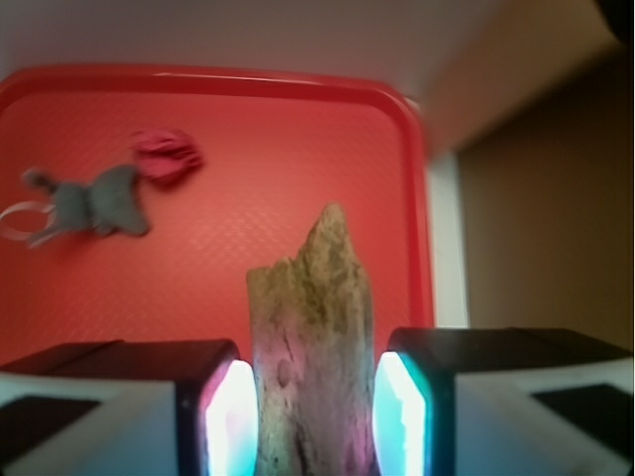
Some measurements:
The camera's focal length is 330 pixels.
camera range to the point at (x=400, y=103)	31.9 centimeters
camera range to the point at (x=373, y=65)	30.0 centimeters
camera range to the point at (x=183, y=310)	28.1 centimeters
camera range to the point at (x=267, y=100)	31.1 centimeters
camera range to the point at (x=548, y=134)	23.8 centimeters
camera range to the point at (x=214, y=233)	29.1 centimeters
